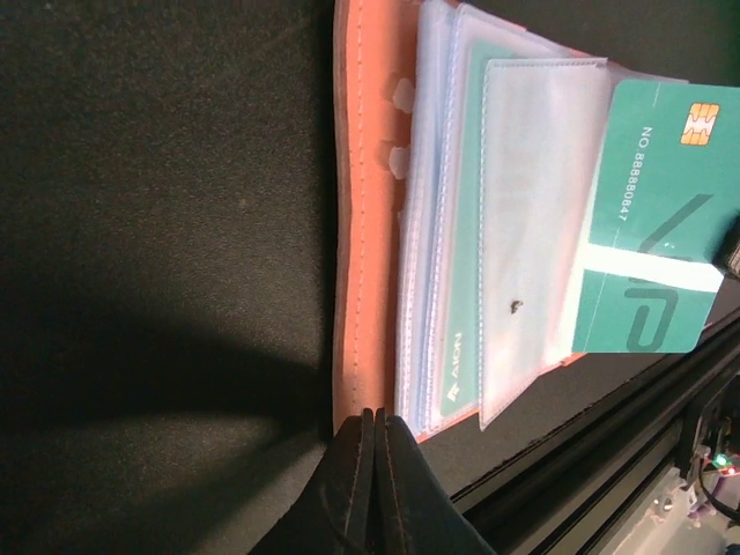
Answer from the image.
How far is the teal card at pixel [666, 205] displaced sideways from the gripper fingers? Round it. 9 centimetres to the right
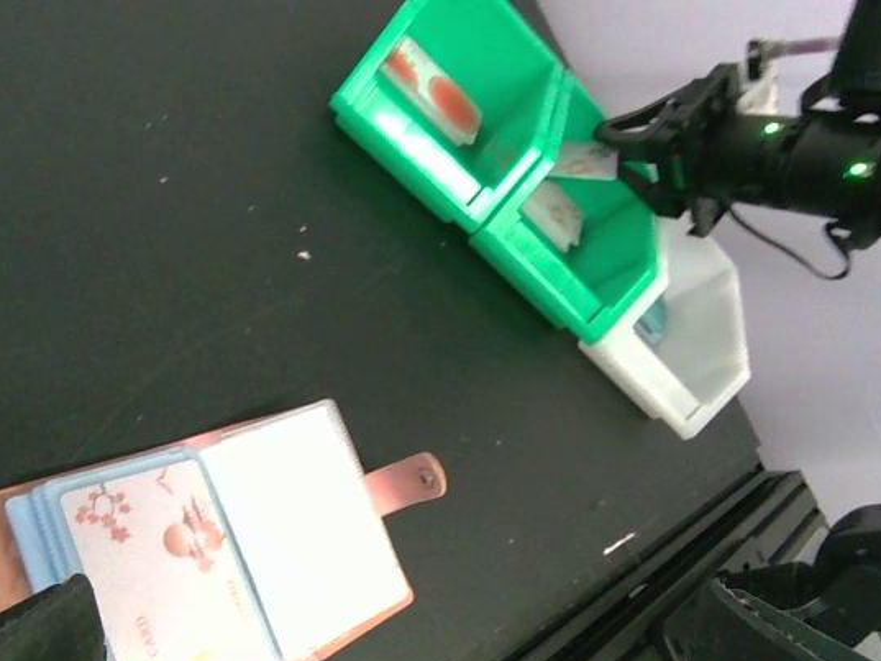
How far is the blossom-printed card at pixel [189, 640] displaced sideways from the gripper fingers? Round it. 7 centimetres to the left
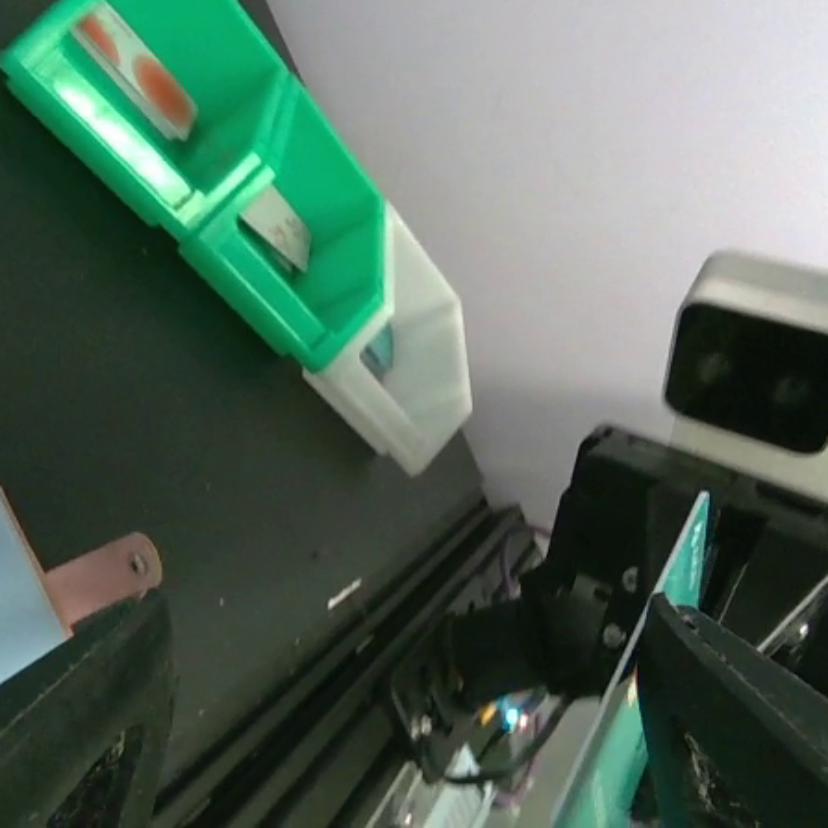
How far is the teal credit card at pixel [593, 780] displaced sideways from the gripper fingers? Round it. 3 centimetres to the right
